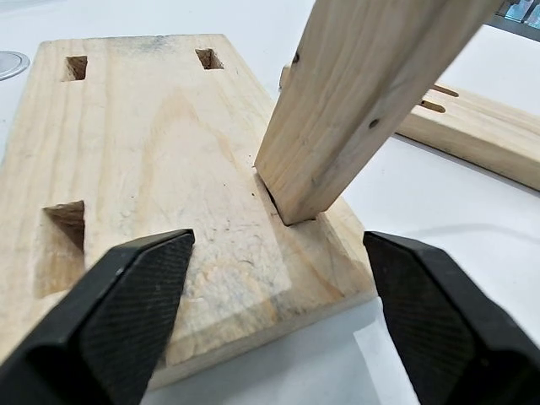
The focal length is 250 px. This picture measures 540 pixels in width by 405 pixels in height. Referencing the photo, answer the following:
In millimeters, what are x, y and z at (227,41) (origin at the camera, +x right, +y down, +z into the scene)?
(-38, -143, 205)

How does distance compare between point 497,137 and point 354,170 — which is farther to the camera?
point 497,137

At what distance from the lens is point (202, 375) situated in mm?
98

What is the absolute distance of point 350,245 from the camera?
104mm

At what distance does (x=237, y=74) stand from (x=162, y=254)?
0.15 metres

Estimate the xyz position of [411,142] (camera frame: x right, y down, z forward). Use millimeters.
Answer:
(110, -64, 208)

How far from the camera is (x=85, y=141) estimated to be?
0.12 metres

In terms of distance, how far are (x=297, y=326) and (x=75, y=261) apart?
3.45 inches

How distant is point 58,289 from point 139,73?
13.3 centimetres

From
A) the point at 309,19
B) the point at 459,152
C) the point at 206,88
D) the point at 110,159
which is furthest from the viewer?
the point at 459,152

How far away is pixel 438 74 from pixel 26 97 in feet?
0.63

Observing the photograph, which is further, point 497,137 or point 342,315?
point 497,137

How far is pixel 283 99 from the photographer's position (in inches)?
3.51

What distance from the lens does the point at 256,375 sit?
99 mm

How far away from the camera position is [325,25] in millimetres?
68

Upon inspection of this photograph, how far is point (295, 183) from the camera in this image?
9.4 cm

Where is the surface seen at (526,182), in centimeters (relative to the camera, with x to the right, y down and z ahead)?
(18.6, -2.8, 18.7)

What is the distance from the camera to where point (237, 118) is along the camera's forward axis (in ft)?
0.46

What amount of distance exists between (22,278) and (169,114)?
0.10 m

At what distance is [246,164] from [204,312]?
0.226ft

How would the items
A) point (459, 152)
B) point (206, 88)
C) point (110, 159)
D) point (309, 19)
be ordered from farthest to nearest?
point (459, 152), point (206, 88), point (110, 159), point (309, 19)

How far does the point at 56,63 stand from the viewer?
0.519 feet

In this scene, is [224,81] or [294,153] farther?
[224,81]
